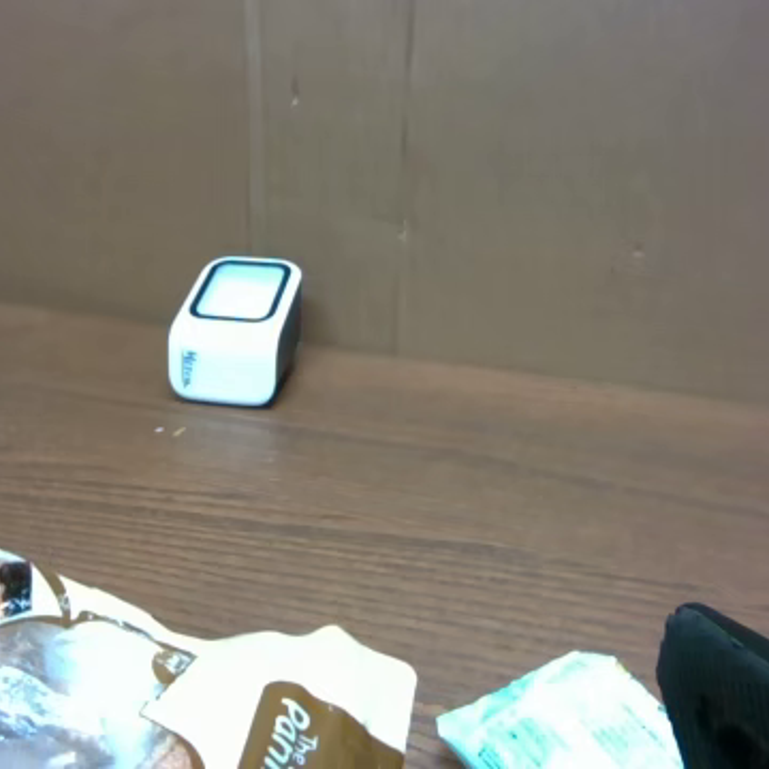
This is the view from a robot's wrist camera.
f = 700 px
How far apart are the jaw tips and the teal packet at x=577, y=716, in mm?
213 millimeters
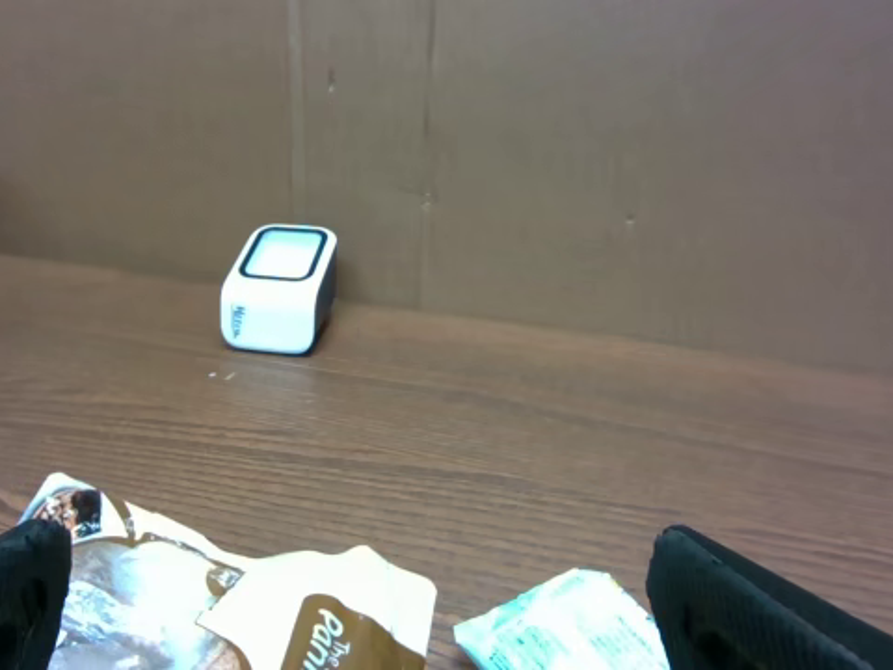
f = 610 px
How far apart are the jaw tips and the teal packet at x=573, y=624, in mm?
213 millimeters
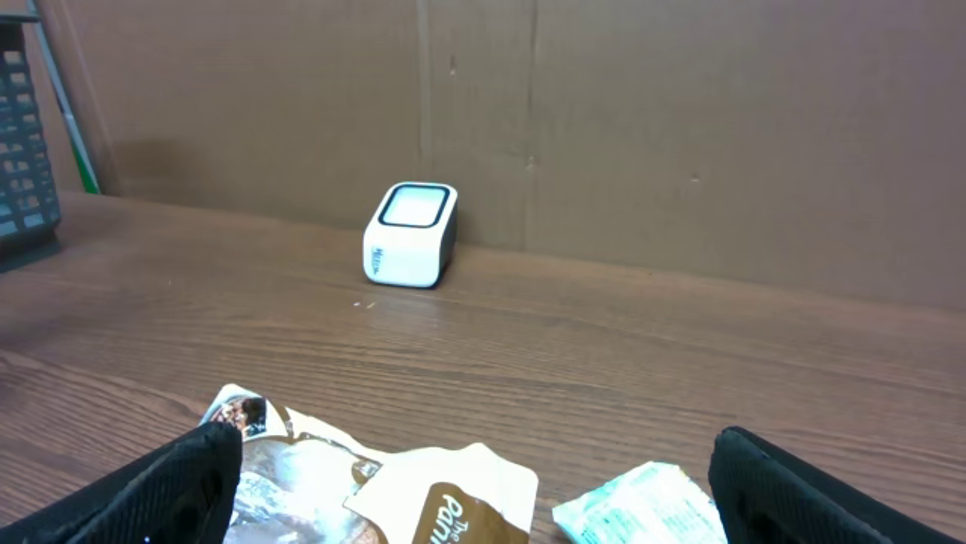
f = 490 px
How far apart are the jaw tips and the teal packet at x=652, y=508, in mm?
214 millimeters
